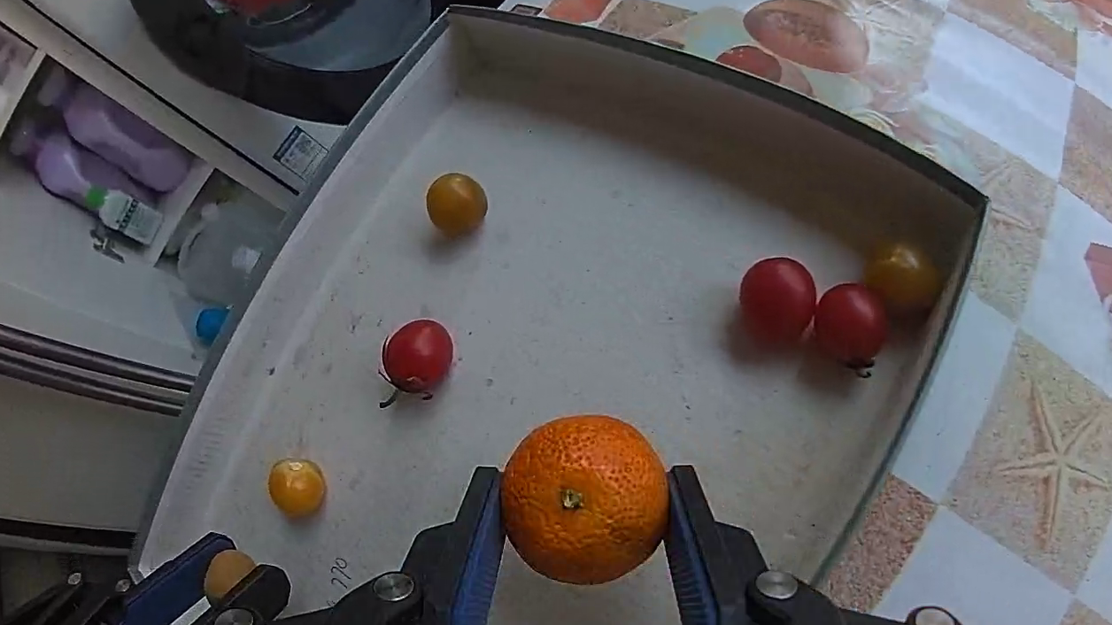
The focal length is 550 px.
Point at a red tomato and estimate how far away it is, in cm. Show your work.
Location: (779, 291)
Opposite edges: (777, 258), (777, 343)
Size in the image = 343 - 258 = 85 px
Real size: about 2.3 cm
Depth = focal length * real size / size in the image = 550 * 2.3 / 85 = 14.9 cm
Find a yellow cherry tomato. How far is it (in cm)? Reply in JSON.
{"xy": [297, 483], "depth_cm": 16.8}
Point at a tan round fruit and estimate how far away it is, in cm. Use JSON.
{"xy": [228, 567], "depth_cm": 15.0}
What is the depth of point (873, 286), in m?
0.14
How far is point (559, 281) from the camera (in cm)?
17.7
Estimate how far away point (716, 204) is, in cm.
16.9
